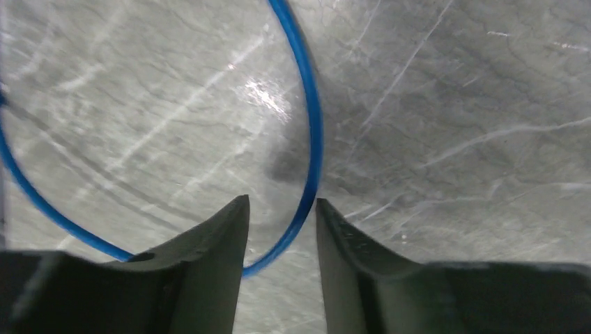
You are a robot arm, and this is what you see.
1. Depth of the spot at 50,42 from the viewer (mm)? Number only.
161
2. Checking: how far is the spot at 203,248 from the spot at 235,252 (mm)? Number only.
29
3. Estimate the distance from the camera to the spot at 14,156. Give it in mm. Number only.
215
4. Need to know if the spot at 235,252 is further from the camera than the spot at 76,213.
no
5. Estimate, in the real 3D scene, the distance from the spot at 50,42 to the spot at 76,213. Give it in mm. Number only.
129
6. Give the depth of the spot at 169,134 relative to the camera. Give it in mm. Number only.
172
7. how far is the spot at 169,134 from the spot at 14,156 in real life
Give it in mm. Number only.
137
